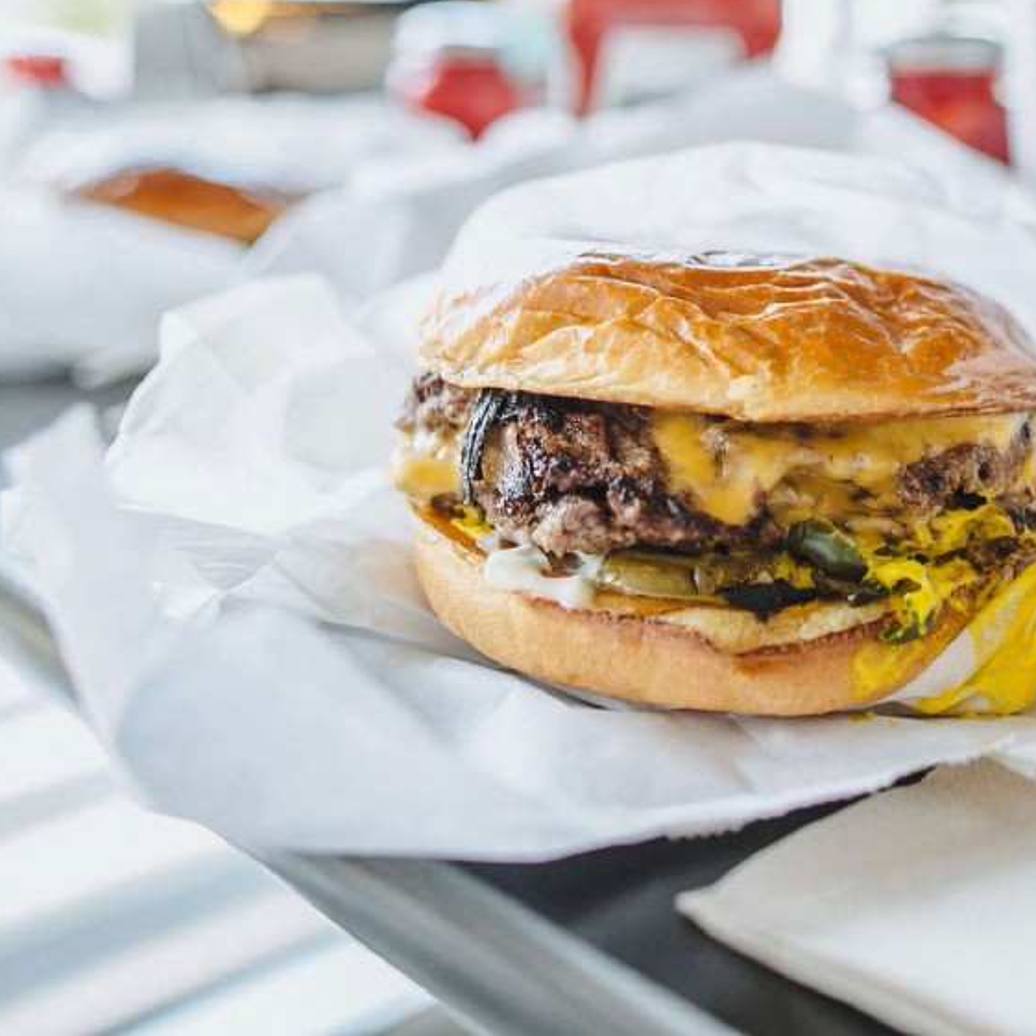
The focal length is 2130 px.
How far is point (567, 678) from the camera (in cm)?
35.2
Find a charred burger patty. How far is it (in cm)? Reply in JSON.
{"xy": [734, 492], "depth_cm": 34.8}
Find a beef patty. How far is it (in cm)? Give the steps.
Pixel: (630, 475)
Edge pixels: (403, 431), (1029, 503)
Apparent size = sqrt((1029 - 403)^2 + (503 - 431)^2) = 630 px
Real size: about 10.5 cm
Depth = focal length * real size / apparent size = 2130 * 10.5 / 630 = 35.5 cm
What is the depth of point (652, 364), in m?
0.342
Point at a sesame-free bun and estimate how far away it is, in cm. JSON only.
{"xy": [739, 340], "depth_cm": 34.3}
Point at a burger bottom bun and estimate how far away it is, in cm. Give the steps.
Pixel: (673, 643)
Edge pixels: (429, 599), (916, 676)
Apparent size = sqrt((916 - 429)^2 + (676 - 599)^2) = 493 px
Real size: about 8.0 cm
Depth = focal length * real size / apparent size = 2130 * 8.0 / 493 = 34.6 cm
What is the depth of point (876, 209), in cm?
46.0
